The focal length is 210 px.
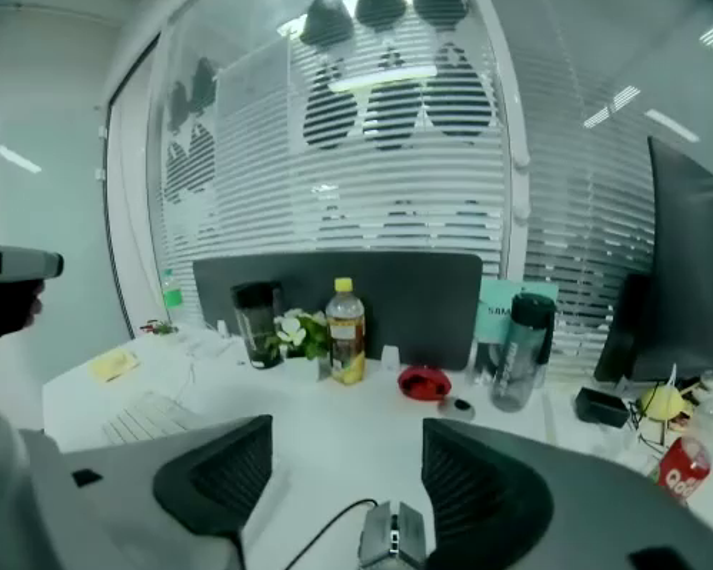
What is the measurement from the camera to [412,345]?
16.53 inches

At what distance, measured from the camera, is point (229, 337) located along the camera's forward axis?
1.960 ft

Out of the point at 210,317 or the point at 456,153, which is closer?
the point at 456,153

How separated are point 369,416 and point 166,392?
446 mm

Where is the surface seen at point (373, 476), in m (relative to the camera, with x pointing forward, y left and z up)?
(0.213, -0.023, -0.241)

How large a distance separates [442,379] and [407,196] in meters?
0.368

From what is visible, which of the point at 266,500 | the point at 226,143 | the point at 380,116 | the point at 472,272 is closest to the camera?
the point at 266,500

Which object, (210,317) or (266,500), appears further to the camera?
(210,317)

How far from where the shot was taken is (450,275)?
36.8 cm

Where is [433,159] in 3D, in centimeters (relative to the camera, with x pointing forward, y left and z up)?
(39.9, -15.5, 25.7)

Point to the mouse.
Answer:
(393, 562)

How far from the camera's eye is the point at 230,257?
53.3cm

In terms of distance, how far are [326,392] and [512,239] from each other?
446 millimetres

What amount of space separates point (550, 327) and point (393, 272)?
27.3 centimetres

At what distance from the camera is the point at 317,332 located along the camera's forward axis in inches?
15.30

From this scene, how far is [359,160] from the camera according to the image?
45.0cm

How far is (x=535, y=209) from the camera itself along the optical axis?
0.333 m

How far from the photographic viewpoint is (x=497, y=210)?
1.207 ft
